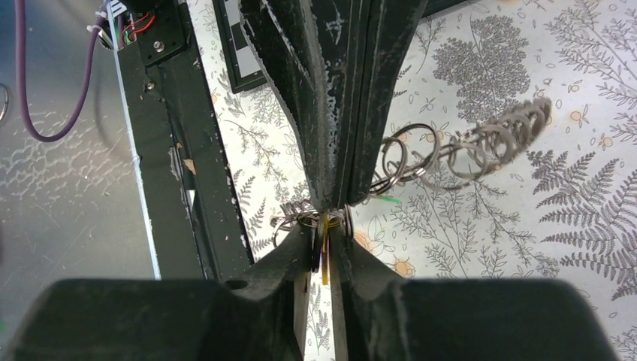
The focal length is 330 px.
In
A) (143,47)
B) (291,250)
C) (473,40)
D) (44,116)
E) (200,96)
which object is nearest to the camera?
(291,250)

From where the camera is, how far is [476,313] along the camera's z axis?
3.1cm

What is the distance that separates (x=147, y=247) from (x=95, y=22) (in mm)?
355

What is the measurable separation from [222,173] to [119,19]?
0.30 meters

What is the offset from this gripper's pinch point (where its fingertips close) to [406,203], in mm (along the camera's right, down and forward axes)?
(86, 1, 176)

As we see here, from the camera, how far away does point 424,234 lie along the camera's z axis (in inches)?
12.47

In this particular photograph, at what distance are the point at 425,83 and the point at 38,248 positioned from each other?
55.7 cm

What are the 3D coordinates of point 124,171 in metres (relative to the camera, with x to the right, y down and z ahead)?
(-0.262, -0.016, 0.428)

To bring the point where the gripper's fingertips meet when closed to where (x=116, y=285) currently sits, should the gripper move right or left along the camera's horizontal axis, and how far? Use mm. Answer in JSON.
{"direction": "left", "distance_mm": 21}

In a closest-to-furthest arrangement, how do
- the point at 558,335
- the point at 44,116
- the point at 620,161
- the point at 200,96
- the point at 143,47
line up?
the point at 558,335, the point at 620,161, the point at 200,96, the point at 143,47, the point at 44,116

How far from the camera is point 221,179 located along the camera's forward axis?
387 mm

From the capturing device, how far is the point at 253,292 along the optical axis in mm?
65

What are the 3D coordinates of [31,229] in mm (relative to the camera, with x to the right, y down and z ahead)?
(-419, 65, 464)

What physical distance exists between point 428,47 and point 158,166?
0.35 m

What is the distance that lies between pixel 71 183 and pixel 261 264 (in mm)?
494

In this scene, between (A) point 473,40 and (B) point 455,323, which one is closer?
(B) point 455,323

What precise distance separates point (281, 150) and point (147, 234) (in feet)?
0.66

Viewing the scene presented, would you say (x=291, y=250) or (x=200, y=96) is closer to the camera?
(x=291, y=250)

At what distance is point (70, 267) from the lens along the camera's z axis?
0.43m

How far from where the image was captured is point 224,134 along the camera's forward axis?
39.6 cm

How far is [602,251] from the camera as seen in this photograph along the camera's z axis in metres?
0.28

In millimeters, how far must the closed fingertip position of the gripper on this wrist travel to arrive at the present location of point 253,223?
234

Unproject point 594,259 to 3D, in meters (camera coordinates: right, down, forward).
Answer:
(0.234, 0.064, 0.276)

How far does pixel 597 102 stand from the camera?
29.1 cm

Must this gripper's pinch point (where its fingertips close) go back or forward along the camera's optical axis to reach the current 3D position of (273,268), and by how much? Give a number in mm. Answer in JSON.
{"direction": "back", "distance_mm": 62}

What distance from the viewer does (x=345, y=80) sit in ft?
0.27

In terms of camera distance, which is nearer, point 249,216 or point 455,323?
point 455,323
